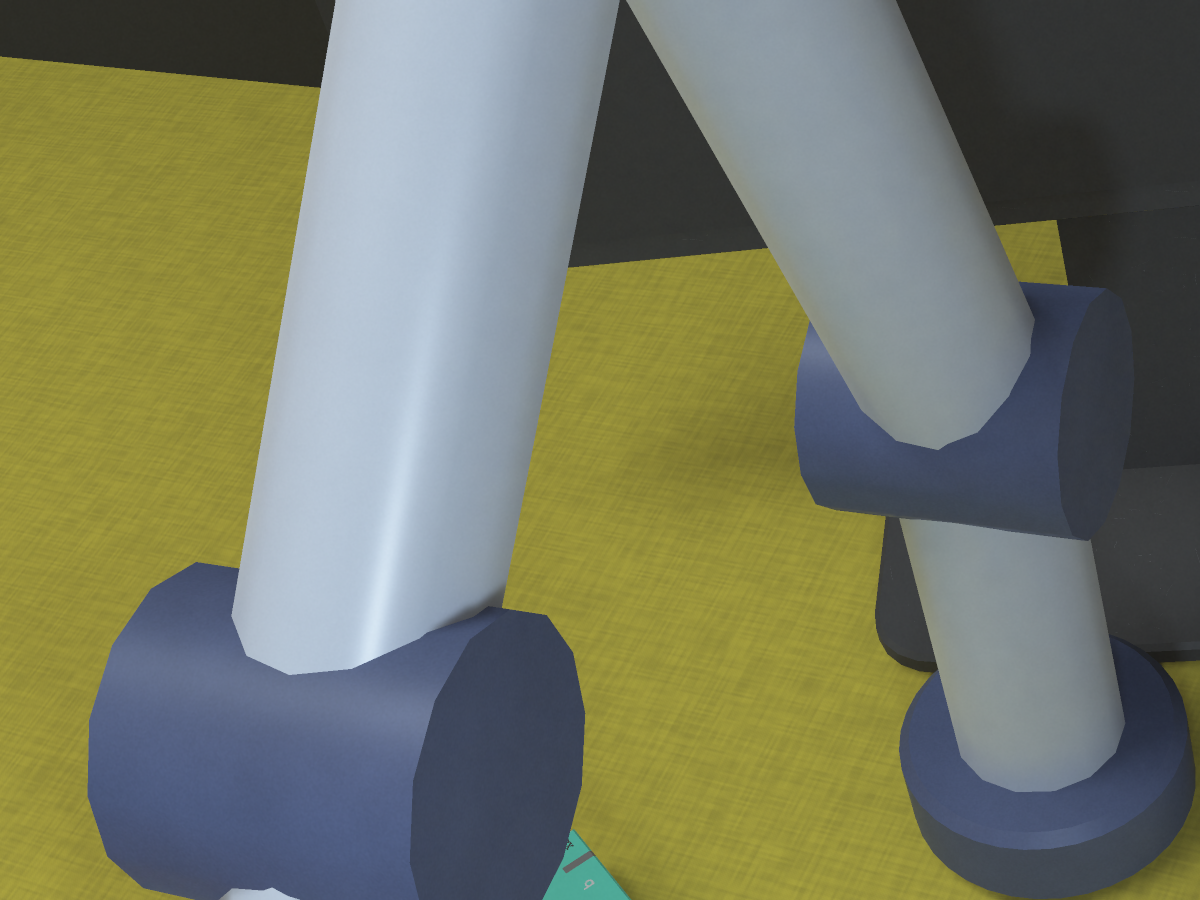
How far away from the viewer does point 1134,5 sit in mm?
820

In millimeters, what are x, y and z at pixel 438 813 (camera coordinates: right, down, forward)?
(-32, 73, 517)

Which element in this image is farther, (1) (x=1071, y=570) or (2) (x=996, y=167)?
(2) (x=996, y=167)

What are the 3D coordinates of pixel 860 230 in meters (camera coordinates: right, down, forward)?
(0.065, -0.055, 0.644)

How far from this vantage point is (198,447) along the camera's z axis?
1.149 metres

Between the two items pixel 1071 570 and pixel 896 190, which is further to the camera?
pixel 1071 570

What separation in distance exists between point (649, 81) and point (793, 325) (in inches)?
9.90

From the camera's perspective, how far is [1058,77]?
33.25 inches

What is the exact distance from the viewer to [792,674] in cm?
96.1

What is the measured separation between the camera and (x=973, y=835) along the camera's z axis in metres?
0.847

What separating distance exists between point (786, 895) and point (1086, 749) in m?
0.120

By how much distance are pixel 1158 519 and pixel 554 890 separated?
0.266 metres

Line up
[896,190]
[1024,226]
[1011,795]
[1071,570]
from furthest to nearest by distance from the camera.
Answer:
1. [1024,226]
2. [1011,795]
3. [1071,570]
4. [896,190]

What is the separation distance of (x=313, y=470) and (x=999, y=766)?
391mm

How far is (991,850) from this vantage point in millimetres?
846

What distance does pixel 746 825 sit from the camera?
3.004 feet

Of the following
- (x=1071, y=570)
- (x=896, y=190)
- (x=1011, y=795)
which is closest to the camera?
(x=896, y=190)

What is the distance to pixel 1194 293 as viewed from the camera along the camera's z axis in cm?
91.3

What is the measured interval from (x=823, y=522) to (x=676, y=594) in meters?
0.065

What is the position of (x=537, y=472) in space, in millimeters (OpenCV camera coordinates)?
(-26, 9, 1079)

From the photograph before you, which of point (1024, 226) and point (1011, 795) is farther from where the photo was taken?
point (1024, 226)

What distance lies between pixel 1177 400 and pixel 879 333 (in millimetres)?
300

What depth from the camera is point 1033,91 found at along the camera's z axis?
2.789 ft
